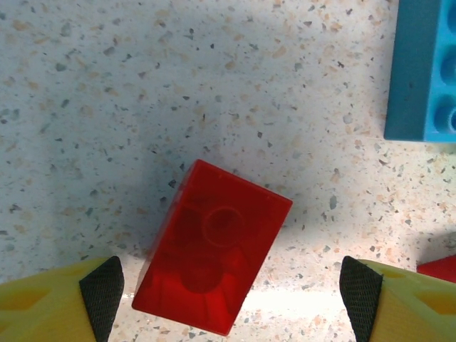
To grasp the translucent red lego located at x=212, y=246, the gripper must open about 3cm.
The blue brick located at x=424, y=71 and the translucent red lego located at x=212, y=246 sit about 9cm from each other.
Along its longest axis, the translucent red lego located at x=212, y=246 measures 5cm.
